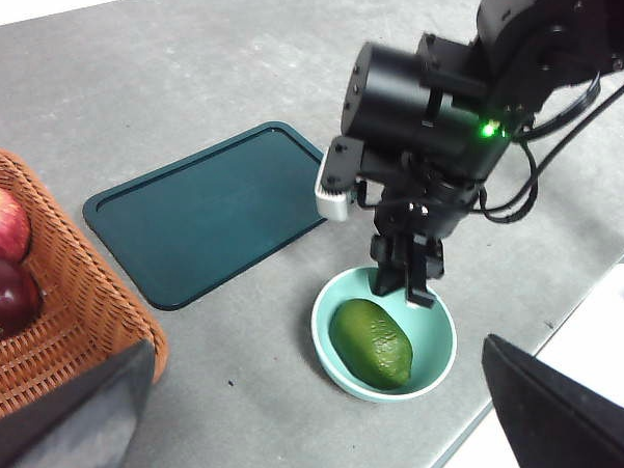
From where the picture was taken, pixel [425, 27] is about 0.84 m away.
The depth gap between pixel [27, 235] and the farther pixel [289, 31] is 0.35 m.
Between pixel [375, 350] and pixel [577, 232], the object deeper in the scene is pixel [577, 232].
